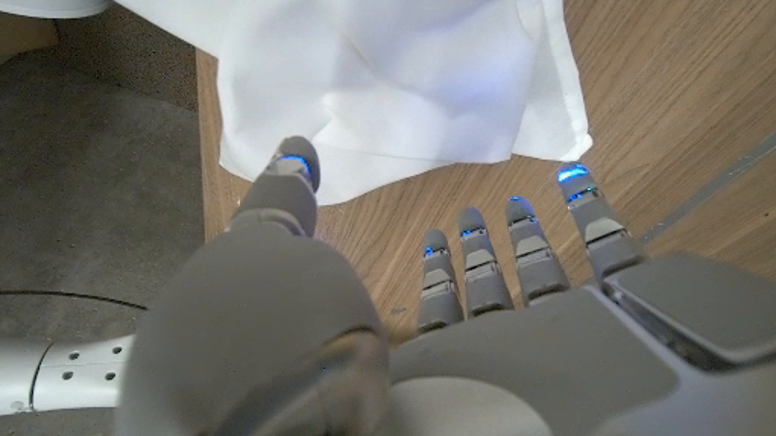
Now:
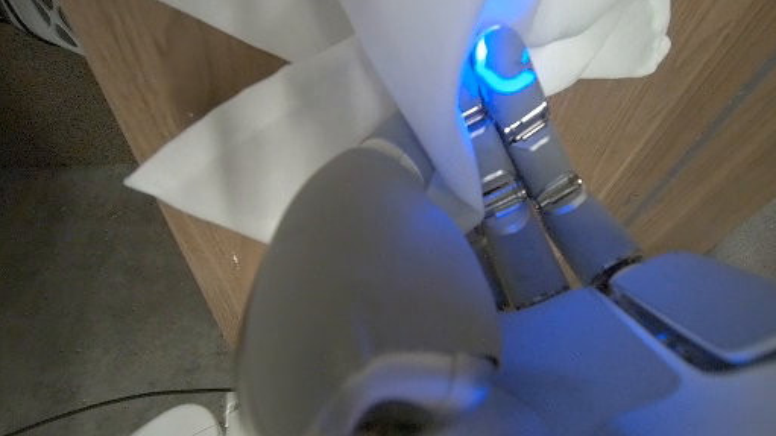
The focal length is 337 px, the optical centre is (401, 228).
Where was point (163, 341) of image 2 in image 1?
[148, 265]
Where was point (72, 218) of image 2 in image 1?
[110, 131]
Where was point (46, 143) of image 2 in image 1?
[112, 62]
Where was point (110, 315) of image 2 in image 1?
[111, 225]
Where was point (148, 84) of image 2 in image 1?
hidden
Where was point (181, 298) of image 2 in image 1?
[177, 235]
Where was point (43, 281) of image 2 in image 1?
[65, 175]
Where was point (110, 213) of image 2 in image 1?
[143, 140]
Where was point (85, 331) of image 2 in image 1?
[85, 232]
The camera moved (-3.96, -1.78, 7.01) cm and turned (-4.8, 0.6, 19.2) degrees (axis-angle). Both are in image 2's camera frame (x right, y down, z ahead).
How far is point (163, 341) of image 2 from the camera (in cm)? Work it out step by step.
In image 1: (148, 265)
Lens distortion: small, but non-square pixels can throw off triangulation
Depth ≈ 78.4 cm
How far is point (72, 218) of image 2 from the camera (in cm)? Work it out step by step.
In image 1: (110, 131)
Lens distortion: small, but non-square pixels can throw off triangulation
Depth ≈ 91.3 cm
